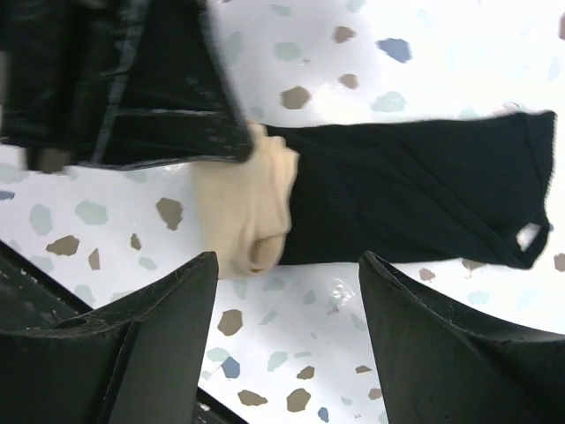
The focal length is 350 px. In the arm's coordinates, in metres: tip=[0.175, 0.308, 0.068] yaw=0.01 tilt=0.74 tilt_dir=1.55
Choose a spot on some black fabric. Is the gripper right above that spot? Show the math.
Black fabric: at (428, 190)
Spot straight below the gripper: (285, 243)
Offset right in the picture: about 0.081 m
Offset up in the picture: about 0.026 m
Picture right, in the arm's axes = (cos(yaw), sin(yaw)) = (cos(0.01), sin(0.01)) = (1.000, 0.010)
Picture up, in the arm's axes = (-sin(yaw), cos(yaw)) = (-0.010, 1.000)
Move = offset right * picture right + offset up * picture up = 0.081 * (1.000, 0.010) + 0.026 * (-0.010, 1.000) = (0.081, 0.027) m
Target = tip + move = (0.175, 0.308) + (0.081, 0.027) = (0.256, 0.335) m
Distance to move = sqrt(0.081^2 + 0.027^2) = 0.085 m
Lined up (within 0.02 m)? 0.085 >= 0.02, so no
